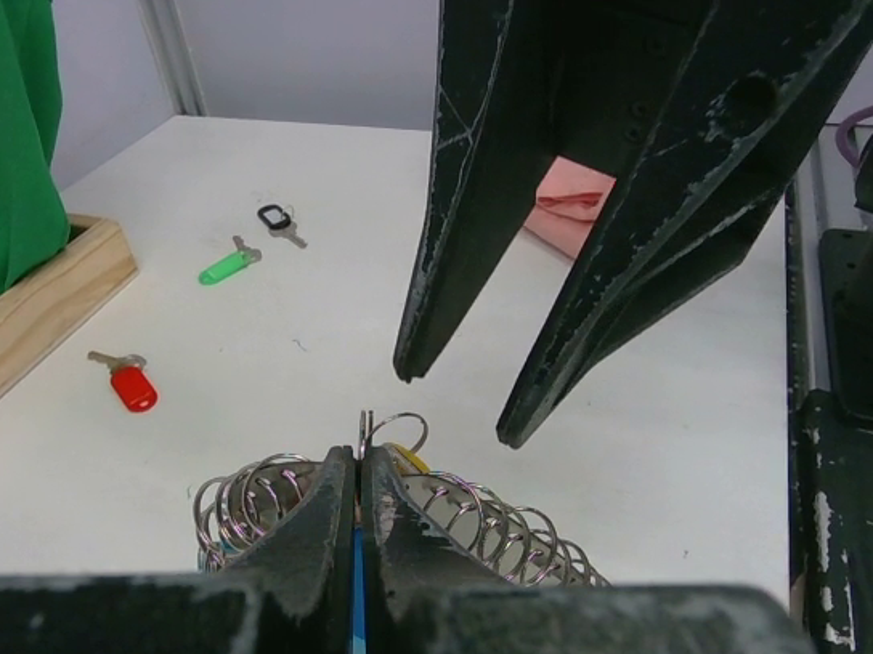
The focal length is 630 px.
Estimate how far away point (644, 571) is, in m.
0.298
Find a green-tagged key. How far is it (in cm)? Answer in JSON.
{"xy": [243, 255], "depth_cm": 53.7}
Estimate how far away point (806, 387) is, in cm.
36.7
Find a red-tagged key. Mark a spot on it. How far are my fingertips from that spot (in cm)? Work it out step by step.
Where the fingertips would meet: at (359, 459), depth ~ 14.9 cm
Red-tagged key: at (129, 380), depth ~ 43.3 cm
Forward = object depth - fingertip depth = 43.3 - 14.9 = 28.4 cm
Right of the fingertips ~ -16.4 cm
Down from the fingertips ~ -1.8 cm
Total distance = sqrt(forward**2 + right**2 + down**2) = sqrt(28.4**2 + (-16.4)**2 + (-1.8)**2) = 32.8 cm
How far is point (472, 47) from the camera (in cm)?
12.1
